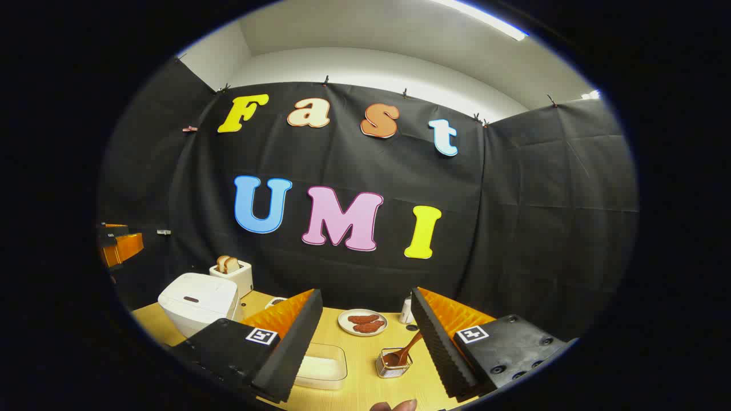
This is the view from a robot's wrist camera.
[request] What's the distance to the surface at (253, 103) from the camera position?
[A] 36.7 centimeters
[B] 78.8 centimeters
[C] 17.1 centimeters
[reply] [B]
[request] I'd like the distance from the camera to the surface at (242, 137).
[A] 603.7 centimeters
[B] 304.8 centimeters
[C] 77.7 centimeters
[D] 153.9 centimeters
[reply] [C]
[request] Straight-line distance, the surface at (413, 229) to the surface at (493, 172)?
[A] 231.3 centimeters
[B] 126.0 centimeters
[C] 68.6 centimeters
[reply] [C]
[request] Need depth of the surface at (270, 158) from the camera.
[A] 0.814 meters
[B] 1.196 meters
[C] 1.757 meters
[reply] [A]
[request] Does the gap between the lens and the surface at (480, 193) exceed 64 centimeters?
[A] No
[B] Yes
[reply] [B]
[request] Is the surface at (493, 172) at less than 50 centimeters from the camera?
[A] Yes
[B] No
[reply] [B]
